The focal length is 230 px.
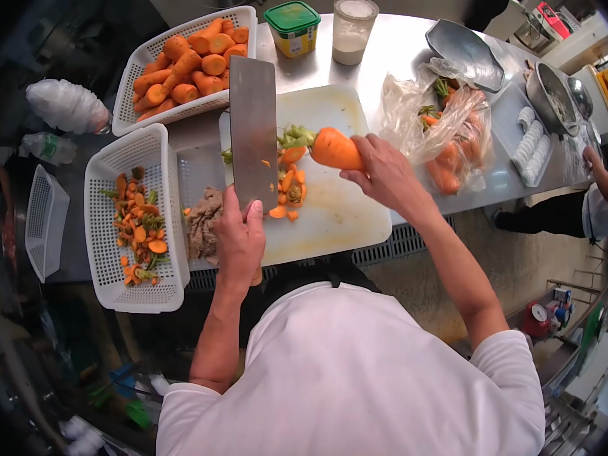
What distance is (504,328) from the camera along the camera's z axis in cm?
23.1

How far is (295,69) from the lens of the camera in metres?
0.545

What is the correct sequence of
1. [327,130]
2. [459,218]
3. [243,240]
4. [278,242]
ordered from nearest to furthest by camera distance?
[243,240] → [327,130] → [278,242] → [459,218]

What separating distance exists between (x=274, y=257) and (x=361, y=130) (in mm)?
345

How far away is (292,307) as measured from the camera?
382 millimetres

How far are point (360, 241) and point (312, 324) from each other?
236 mm

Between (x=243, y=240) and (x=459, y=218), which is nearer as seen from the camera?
(x=243, y=240)

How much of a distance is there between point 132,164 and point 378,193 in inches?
27.09

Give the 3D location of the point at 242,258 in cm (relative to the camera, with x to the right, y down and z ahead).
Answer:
(-7.8, 3.8, 28.7)

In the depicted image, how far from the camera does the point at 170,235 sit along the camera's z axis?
43.1cm

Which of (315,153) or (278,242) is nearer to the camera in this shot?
(315,153)

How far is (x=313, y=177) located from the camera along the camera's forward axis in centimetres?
49.5

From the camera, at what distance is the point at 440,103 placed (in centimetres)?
51.1

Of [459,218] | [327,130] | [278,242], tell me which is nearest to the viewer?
[327,130]

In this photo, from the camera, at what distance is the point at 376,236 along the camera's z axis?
0.491 m

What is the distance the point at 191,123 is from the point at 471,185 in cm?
75.3

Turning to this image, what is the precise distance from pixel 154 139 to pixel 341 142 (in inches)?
18.53

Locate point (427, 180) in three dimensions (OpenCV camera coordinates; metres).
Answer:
(0.296, -0.115, 0.499)

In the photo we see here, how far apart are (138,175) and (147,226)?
0.580 feet

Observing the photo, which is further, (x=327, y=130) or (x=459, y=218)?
(x=459, y=218)

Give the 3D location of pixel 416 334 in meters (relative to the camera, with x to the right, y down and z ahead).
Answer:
(0.162, 0.155, 0.284)

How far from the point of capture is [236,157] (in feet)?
0.905

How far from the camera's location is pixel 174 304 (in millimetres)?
435
